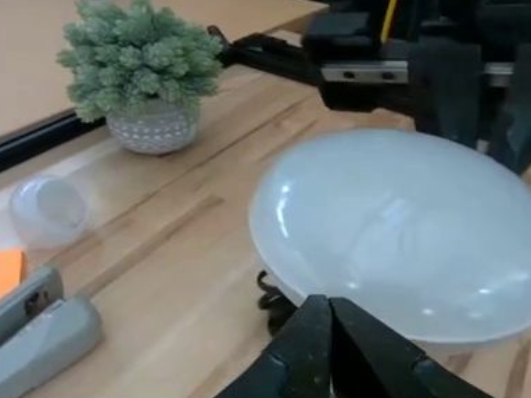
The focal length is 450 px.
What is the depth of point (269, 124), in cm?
53.3
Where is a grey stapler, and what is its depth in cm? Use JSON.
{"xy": [36, 332], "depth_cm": 26.1}
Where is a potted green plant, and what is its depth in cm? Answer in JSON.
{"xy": [143, 65], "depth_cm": 38.7}
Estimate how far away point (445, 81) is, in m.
0.184
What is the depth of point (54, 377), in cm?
26.9
